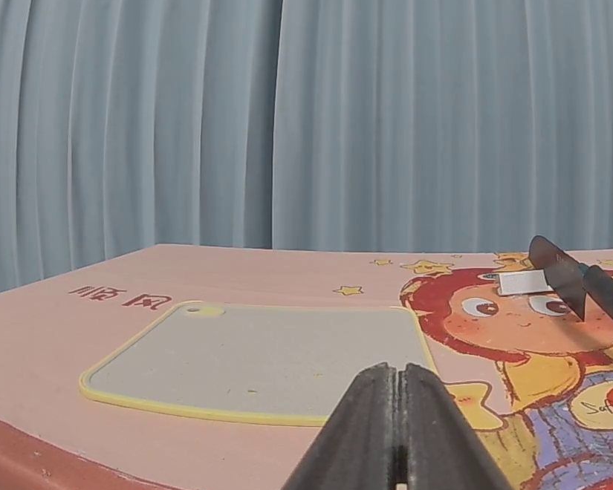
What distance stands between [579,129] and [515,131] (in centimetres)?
22.4

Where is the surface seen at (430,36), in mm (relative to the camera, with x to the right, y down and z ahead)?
(369, -643, 1035)

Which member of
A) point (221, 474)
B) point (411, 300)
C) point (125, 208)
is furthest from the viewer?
point (125, 208)

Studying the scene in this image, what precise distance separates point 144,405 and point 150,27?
1402mm

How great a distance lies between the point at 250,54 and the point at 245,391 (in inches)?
44.25

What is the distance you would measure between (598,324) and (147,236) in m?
1.367

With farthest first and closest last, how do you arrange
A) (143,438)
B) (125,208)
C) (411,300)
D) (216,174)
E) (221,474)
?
(125,208) > (216,174) > (411,300) > (143,438) > (221,474)

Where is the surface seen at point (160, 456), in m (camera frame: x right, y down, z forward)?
(-0.081, 0.115, 0.200)

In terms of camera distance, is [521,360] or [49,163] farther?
[49,163]

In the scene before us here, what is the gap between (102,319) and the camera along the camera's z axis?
0.389 meters

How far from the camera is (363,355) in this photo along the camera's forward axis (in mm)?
307

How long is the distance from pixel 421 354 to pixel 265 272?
32.5 cm

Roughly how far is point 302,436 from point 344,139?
1.016 metres

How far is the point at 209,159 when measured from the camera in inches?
49.28

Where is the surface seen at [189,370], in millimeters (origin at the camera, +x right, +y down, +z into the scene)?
(-88, 95, 290)

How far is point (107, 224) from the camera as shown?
1409 millimetres

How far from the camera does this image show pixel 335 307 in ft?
1.404

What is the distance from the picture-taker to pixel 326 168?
3.884 ft

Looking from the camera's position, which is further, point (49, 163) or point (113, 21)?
point (49, 163)

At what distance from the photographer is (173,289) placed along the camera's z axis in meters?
0.496

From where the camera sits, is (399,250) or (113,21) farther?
(113,21)

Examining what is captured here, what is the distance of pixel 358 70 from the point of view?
1.111 m

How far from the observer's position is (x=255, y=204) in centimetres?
123.1
